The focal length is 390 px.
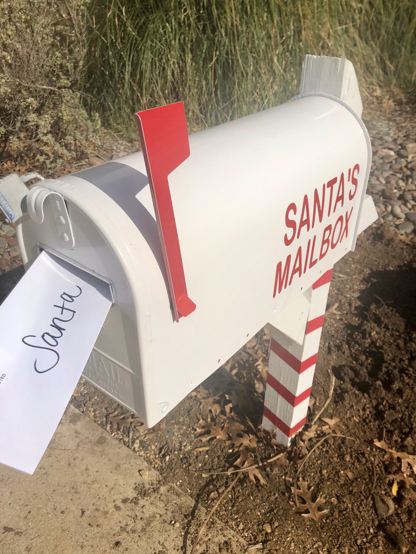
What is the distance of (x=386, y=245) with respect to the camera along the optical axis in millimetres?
3395

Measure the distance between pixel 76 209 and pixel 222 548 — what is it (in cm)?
171

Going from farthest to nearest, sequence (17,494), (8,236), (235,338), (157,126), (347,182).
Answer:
(8,236) > (17,494) > (347,182) > (235,338) > (157,126)

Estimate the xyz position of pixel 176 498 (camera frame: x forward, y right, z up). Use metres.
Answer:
(1.90, -0.15, -1.09)

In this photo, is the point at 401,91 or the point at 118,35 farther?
the point at 401,91

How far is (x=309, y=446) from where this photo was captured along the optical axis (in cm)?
209

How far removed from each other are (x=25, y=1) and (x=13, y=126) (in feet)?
3.33

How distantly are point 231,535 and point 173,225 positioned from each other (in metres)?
1.69

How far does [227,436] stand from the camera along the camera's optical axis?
2.17 meters

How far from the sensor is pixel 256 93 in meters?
3.71

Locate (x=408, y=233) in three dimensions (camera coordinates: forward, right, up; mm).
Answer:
(3455, 1776, 387)

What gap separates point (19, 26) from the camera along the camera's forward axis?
126 inches

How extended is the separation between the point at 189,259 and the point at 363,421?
198 centimetres

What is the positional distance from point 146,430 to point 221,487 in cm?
53

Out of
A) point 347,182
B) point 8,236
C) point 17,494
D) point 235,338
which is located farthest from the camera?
point 8,236

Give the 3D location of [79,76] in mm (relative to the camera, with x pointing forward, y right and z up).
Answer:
(3688, -1218, 1901)

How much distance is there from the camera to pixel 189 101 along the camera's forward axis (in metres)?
3.68

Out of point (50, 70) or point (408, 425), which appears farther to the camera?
point (50, 70)

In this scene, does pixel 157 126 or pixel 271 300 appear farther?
pixel 271 300

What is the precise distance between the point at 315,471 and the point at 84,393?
56.6 inches

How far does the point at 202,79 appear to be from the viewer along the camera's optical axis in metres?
3.58

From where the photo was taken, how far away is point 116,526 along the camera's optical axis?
1783 millimetres

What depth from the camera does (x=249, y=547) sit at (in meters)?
1.72
